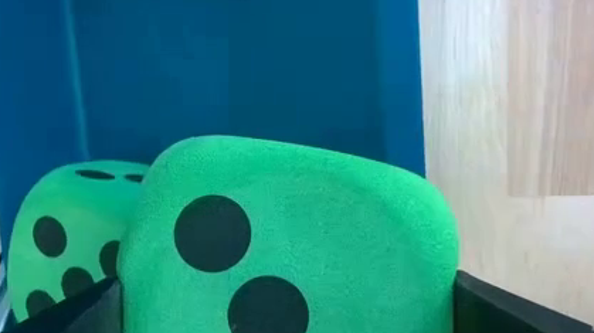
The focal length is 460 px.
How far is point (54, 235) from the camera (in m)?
0.186
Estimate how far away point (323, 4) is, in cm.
22.6
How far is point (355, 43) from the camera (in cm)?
22.5
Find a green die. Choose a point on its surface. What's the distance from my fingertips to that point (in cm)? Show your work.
Where the fingertips would meet: pixel (293, 300), depth ≈ 10.9 cm
Green die: pixel (287, 316), depth ≈ 9.8 cm
Ahead = object depth − fingertip depth = 9.8 − 10.9 = -1.1 cm
Right of the fingertips ≈ -0.2 cm
Down from the fingertips ≈ 0.2 cm
Total distance = √(ahead² + right² + down²) = √((-1.1)² + (-0.2)² + 0.2²) = 1.1 cm
